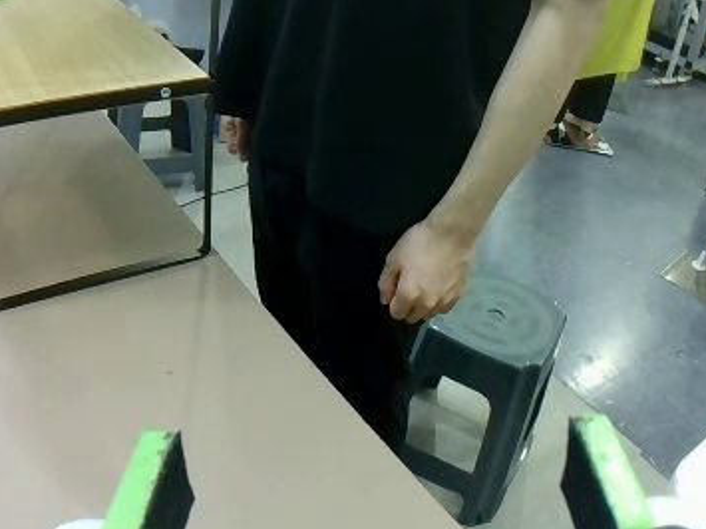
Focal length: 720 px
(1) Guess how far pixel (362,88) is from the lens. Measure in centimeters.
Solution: about 66 cm
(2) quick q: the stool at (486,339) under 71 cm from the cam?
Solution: no
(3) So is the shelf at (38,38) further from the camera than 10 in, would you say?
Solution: yes
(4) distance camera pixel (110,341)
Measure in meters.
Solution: about 0.50 m
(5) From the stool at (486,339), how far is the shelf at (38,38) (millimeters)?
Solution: about 940 mm
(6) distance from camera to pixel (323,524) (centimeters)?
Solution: about 40 cm
